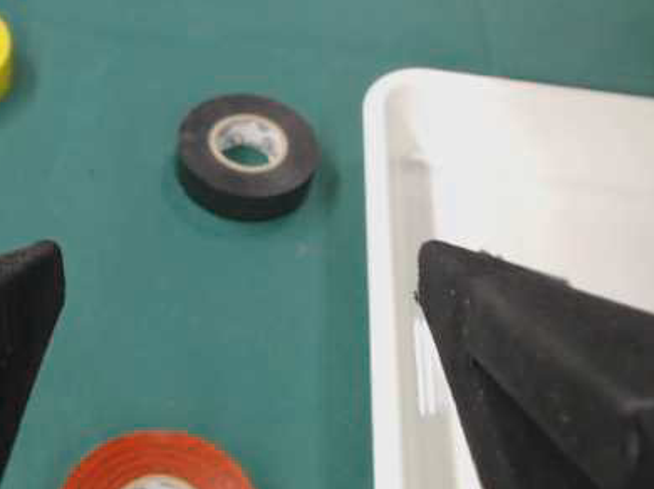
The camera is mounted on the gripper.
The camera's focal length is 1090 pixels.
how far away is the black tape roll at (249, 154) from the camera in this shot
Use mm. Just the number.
503
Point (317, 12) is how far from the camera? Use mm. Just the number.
590
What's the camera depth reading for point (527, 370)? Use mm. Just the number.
113
